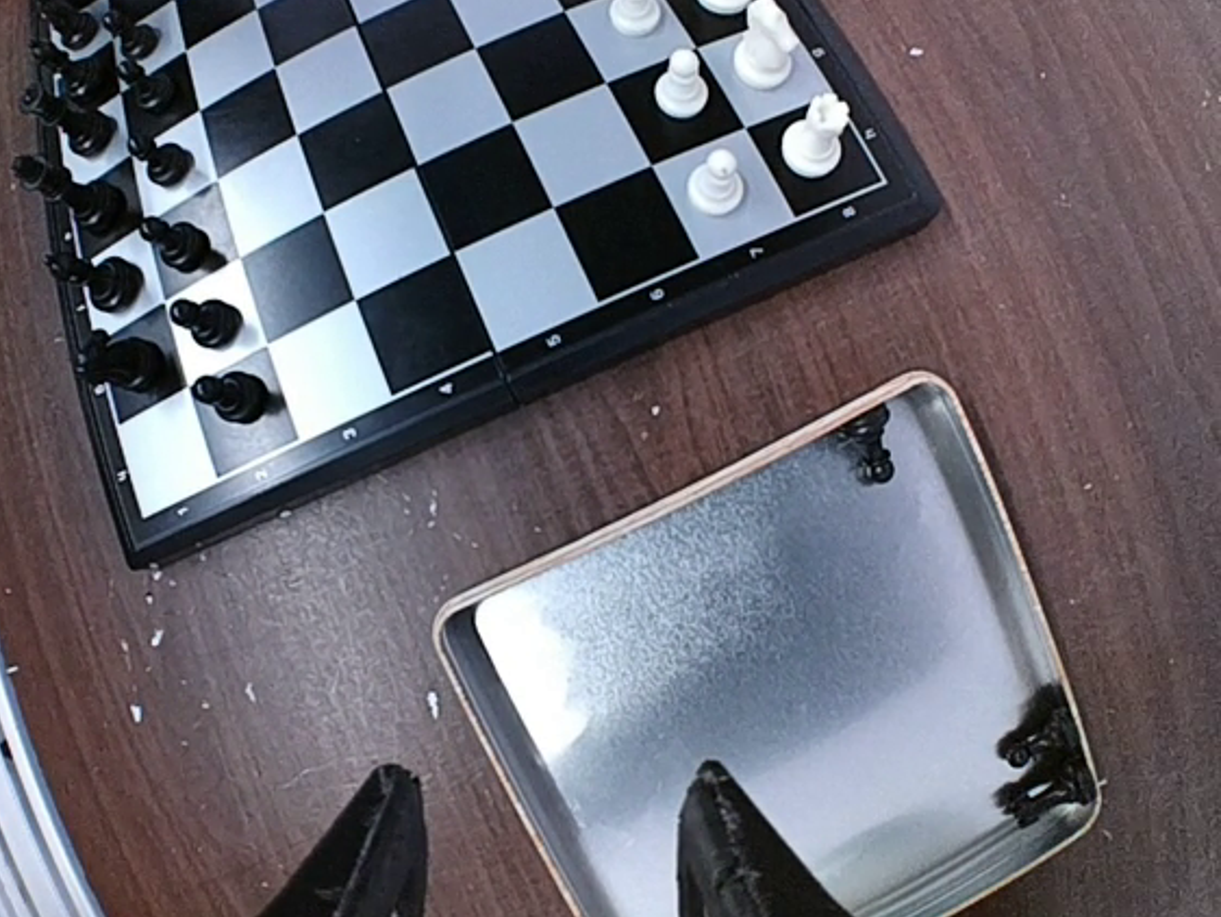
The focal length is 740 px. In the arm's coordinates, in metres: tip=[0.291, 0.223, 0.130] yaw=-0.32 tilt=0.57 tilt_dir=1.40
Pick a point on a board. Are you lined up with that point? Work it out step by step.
Board: pixel (435, 181)
Where the gripper would land: (588, 648)
Error right in the image ≈ -0.042 m
Error up in the image ≈ 0.139 m
Image right, in the arm's axes = (cos(yaw), sin(yaw)) = (cos(-0.32), sin(-0.32)) = (0.949, -0.315)
Image up, in the arm's axes = (-sin(yaw), cos(yaw)) = (0.315, 0.949)
Move = error right × image right + error up × image up = -0.042 × (0.949, -0.315) + 0.139 × (0.315, 0.949) = (0.004, 0.145) m
New position = tip + move = (0.291, 0.223) + (0.004, 0.145) = (0.295, 0.368) m
Distance to move = √(0.004² + 0.145²) = 0.145 m
Lined up (within 0.02 m)? 0.145 ≥ 0.02, so no
